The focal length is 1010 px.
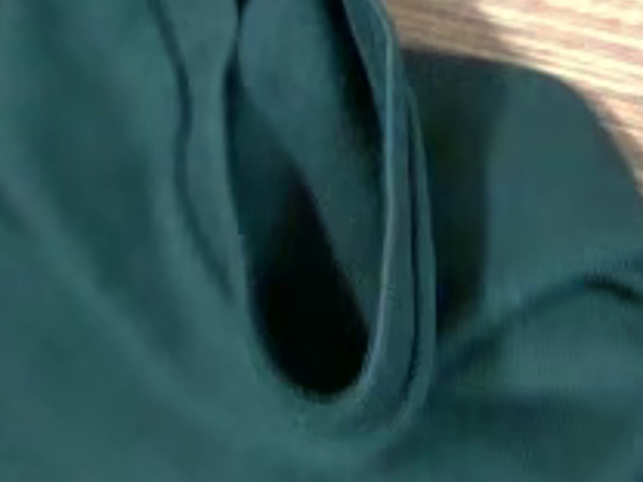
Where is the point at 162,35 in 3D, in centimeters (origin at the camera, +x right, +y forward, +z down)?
(-3.3, 20.2, -4.2)

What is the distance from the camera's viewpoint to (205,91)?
19.9 centimetres

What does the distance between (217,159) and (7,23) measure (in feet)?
0.18

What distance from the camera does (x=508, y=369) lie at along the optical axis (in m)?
0.20

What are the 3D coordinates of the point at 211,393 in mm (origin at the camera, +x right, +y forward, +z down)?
(-23, 206, 32)

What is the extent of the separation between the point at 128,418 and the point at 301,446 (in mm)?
40

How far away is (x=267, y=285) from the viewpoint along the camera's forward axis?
199 millimetres

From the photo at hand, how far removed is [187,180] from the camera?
20.2cm

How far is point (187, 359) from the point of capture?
20.7 cm

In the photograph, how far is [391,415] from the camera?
0.20m

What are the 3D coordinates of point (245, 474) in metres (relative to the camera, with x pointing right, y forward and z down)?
(-0.016, 0.211, 0.049)

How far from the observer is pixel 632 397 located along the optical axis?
7.47 inches

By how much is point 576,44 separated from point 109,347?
0.11 m

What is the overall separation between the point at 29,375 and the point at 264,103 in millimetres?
83

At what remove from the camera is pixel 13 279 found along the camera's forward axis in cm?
22.1

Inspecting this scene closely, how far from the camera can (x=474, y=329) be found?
0.639ft

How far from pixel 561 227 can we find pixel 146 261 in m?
0.08
